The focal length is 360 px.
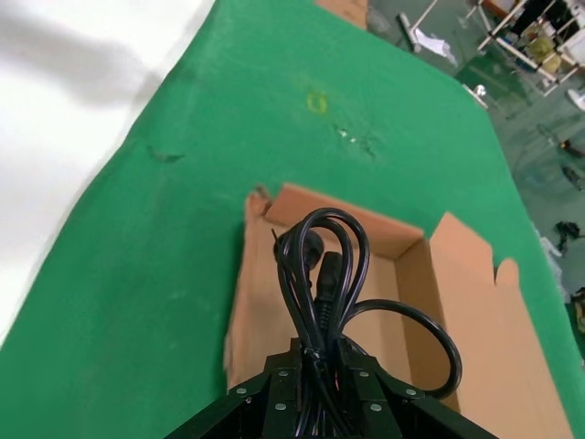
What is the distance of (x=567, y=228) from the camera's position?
250.3 centimetres

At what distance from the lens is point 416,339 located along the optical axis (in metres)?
0.36

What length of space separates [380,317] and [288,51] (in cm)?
42.3

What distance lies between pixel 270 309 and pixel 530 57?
4.64 metres

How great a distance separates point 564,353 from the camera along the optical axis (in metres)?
0.47

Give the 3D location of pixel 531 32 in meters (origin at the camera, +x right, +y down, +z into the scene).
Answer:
(2.490, -1.986, 3.718)

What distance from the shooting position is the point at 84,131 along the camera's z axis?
338mm

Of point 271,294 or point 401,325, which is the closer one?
point 271,294

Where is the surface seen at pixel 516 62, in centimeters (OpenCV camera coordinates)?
(242.9, -173.5, 386.7)

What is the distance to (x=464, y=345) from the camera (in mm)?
351

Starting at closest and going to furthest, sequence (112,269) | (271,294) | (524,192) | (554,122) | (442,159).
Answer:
1. (112,269)
2. (271,294)
3. (442,159)
4. (524,192)
5. (554,122)

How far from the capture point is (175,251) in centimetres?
31.6

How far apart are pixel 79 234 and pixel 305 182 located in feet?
0.80

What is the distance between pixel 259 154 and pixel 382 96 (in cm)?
31.2

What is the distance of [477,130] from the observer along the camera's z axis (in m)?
0.72

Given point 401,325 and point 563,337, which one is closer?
point 401,325

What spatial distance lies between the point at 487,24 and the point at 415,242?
15.496 ft

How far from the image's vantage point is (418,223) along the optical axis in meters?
0.49

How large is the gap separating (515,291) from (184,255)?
0.45m

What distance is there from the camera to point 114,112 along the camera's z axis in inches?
14.33

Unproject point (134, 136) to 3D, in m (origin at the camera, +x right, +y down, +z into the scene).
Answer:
(-0.155, -0.082, 0.346)

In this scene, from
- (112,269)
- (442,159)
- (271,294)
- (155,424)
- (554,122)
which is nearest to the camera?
(155,424)

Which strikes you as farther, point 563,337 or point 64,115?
point 563,337
